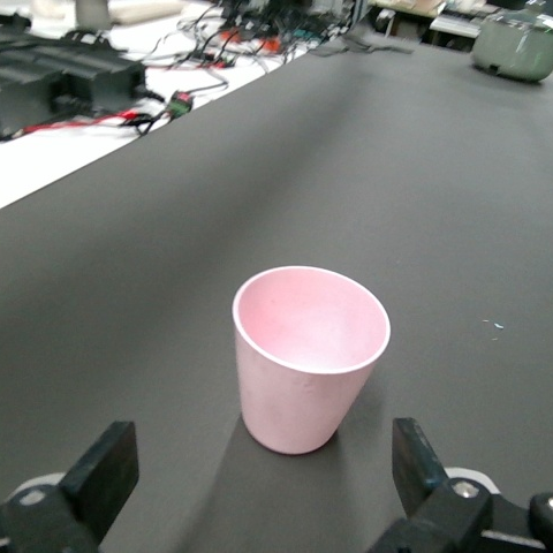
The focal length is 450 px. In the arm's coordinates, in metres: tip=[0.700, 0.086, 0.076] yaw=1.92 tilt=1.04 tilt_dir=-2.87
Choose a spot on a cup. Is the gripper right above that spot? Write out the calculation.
Cup: at (312, 331)
Spot straight below the gripper: (254, 539)
Offset right in the image ≈ 0.023 m
Offset up in the image ≈ 0.094 m
Image right, in the arm's axes = (cos(yaw), sin(yaw)) = (cos(1.92), sin(1.92)) = (-0.342, 0.940)
Image up, in the arm's axes = (-sin(yaw), cos(yaw)) = (-0.940, -0.342)
Move = offset right × image right + offset up × image up = 0.023 × (-0.342, 0.940) + 0.094 × (-0.940, -0.342) = (-0.096, -0.011) m
Target = tip + move = (0.700, 0.086) + (-0.096, -0.011) = (0.604, 0.075) m
Distance to move = √((-0.096)² + (-0.011)²) = 0.097 m
Lined up (within 0.02 m)? 0.097 ≥ 0.02, so no
